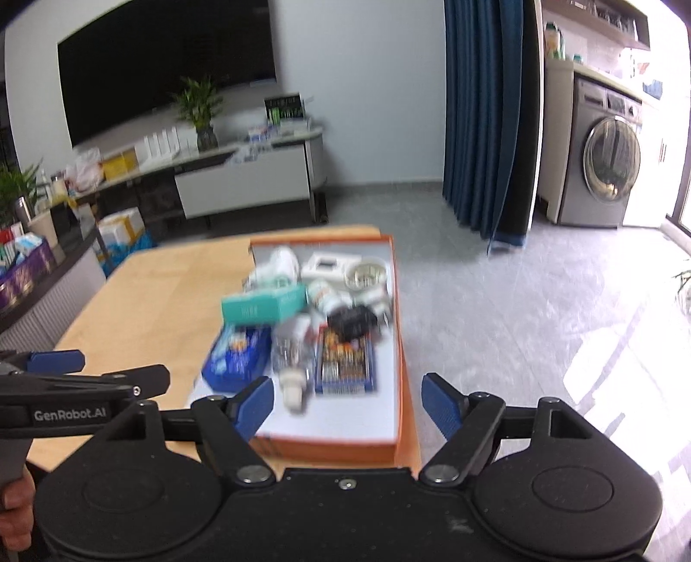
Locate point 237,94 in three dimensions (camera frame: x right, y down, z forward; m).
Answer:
(-0.592, -1.117, 1.390)

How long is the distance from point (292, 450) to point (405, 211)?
5.044 feet

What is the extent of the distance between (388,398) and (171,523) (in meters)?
0.284

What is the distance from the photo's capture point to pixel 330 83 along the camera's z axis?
4.603ft

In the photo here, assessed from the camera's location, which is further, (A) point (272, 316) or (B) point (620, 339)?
(B) point (620, 339)

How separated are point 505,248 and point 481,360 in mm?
683

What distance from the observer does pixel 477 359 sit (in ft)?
2.723

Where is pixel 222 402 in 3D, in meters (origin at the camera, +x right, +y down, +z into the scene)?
(-0.040, 0.032, 0.095)

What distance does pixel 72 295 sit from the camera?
636mm

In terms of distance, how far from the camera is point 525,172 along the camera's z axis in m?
0.993

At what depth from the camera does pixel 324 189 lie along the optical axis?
1816mm

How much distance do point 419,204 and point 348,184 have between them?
434 millimetres

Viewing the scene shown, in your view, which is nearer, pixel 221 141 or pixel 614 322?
pixel 614 322

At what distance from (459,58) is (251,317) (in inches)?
59.64

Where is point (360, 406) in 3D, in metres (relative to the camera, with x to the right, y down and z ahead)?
(0.012, 0.100, 0.303)

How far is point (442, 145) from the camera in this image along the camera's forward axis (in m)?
1.634

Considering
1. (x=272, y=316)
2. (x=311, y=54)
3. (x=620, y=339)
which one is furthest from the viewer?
(x=311, y=54)

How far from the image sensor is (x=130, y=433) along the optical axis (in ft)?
0.224

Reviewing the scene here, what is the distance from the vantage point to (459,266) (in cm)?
118.8

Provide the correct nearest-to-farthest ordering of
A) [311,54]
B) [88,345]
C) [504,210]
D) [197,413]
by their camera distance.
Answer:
[197,413] → [88,345] → [504,210] → [311,54]

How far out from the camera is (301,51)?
1276mm

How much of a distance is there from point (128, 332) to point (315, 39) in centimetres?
162.6

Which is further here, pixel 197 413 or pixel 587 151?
pixel 587 151
